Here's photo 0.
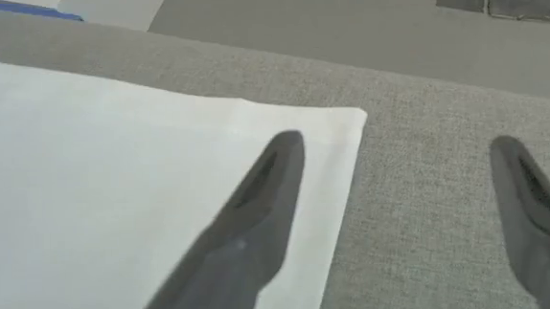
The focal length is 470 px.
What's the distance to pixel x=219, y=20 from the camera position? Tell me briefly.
Close to 0.709 metres.
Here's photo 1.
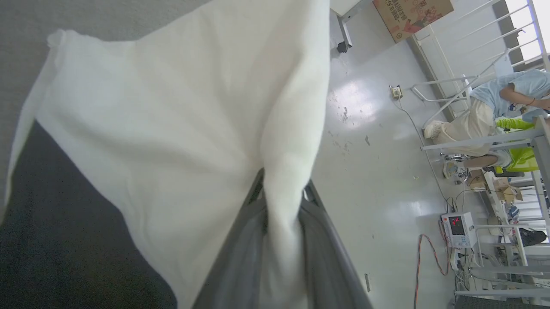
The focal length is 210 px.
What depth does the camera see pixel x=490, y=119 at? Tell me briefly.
Depth: 1.684 metres.
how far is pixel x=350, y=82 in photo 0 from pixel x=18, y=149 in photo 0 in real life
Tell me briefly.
approx 0.137 metres
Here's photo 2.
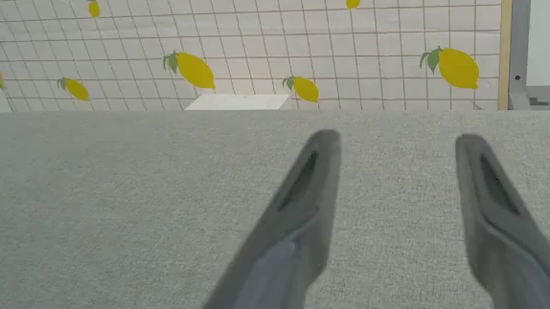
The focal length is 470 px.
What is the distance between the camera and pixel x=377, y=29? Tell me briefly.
Approximately 0.907 metres.
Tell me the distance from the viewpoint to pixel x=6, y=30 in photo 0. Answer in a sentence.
It's about 0.268 metres away.
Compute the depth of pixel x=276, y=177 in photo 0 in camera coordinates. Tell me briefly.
0.095 metres from the camera.
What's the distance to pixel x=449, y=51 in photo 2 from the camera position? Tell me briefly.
Close to 0.873 metres.
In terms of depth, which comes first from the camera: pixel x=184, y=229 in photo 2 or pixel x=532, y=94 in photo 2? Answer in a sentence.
It's pixel x=184, y=229 in photo 2.
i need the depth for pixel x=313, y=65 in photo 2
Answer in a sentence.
Its depth is about 1.005 metres.
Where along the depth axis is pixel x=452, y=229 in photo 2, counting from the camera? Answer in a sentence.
Pixel x=452, y=229 in photo 2 sits about 0.290 metres away.
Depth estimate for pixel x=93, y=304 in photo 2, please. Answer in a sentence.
It's 0.311 metres away.
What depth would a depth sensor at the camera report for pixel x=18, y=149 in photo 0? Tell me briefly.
Around 0.212 metres.
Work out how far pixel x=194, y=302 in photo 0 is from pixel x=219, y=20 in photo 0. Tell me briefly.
approx 0.675 metres
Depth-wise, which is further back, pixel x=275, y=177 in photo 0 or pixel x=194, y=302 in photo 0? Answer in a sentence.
Pixel x=275, y=177 in photo 0 is more distant.
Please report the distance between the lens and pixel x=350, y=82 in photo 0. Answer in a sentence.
It's 0.213 metres away.
